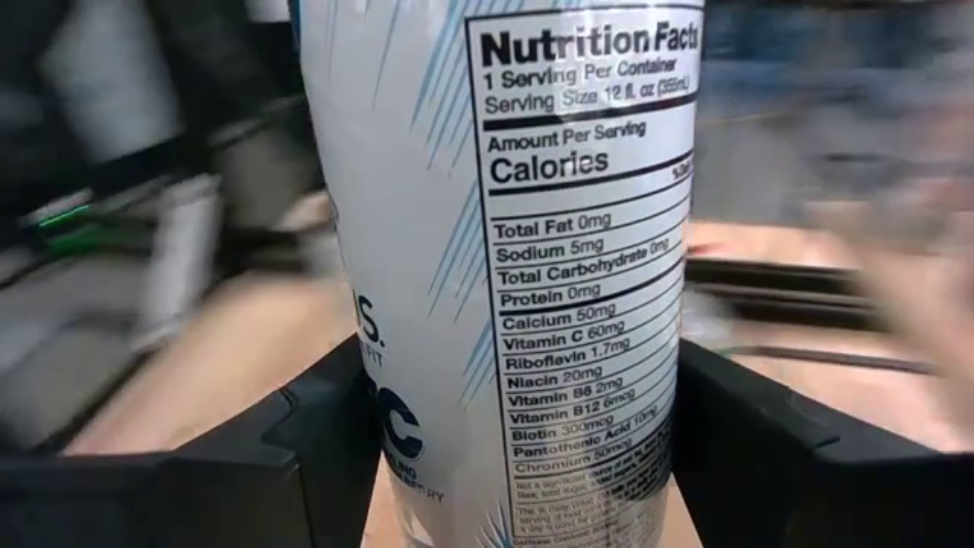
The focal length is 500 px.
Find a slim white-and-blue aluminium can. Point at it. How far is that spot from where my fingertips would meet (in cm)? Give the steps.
Where the fingertips would meet: pixel (532, 352), depth ≈ 10.9 cm
Slim white-and-blue aluminium can: pixel (506, 107), depth ≈ 5.4 cm
Ahead = object depth - fingertip depth = 5.4 - 10.9 = -5.5 cm
Right of the fingertips ≈ -0.8 cm
Down from the fingertips ≈ -3.6 cm
Total distance = sqrt(ahead^2 + right^2 + down^2) = sqrt((-5.5)^2 + (-0.8)^2 + (-3.6)^2) = 6.6 cm
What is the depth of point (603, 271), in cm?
6.3
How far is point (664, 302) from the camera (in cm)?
7.1
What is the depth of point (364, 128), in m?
0.06
